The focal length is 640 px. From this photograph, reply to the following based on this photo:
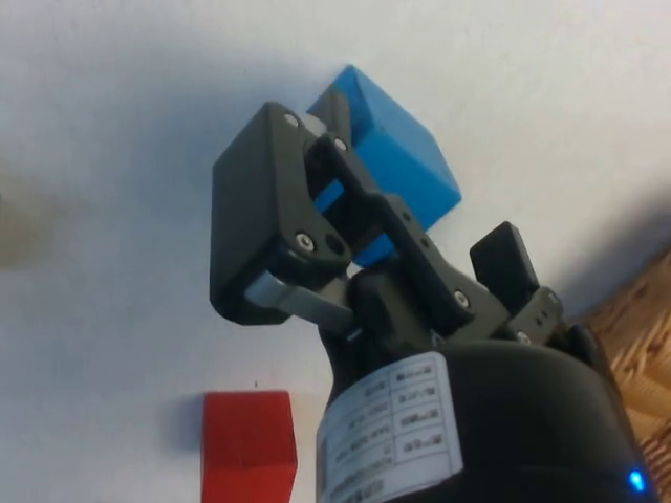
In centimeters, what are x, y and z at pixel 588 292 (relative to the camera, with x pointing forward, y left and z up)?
(36.1, -14.1, -1.7)

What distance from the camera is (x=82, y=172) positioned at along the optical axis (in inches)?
10.41

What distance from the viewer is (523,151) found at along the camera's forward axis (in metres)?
0.292

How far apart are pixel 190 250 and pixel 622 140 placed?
0.207 m

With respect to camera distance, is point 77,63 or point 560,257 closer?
point 77,63

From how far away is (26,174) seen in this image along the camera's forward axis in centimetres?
26.1

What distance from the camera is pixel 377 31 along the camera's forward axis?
246 millimetres

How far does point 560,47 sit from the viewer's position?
10.31 inches

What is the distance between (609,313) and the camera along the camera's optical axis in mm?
347

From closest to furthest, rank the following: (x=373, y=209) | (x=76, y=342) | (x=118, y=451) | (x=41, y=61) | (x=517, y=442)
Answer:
(x=517, y=442)
(x=373, y=209)
(x=41, y=61)
(x=76, y=342)
(x=118, y=451)

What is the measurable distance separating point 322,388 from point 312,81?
19.4 centimetres

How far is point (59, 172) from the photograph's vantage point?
26.3 centimetres

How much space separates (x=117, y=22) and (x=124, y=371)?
0.187 m

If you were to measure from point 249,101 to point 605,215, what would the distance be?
189 millimetres

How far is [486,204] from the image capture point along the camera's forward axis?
30.9 centimetres

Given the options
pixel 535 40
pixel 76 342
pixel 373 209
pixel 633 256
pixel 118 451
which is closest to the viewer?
pixel 373 209

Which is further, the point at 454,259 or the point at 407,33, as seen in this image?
the point at 454,259

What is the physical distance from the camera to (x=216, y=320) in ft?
1.084

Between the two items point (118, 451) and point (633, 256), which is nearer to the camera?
point (633, 256)

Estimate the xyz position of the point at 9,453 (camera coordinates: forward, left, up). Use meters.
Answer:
(0.372, 0.190, -0.110)

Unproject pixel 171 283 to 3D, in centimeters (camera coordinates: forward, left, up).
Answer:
(31.0, 8.1, -1.0)

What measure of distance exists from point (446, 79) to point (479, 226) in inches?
3.28

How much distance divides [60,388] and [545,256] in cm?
26.8
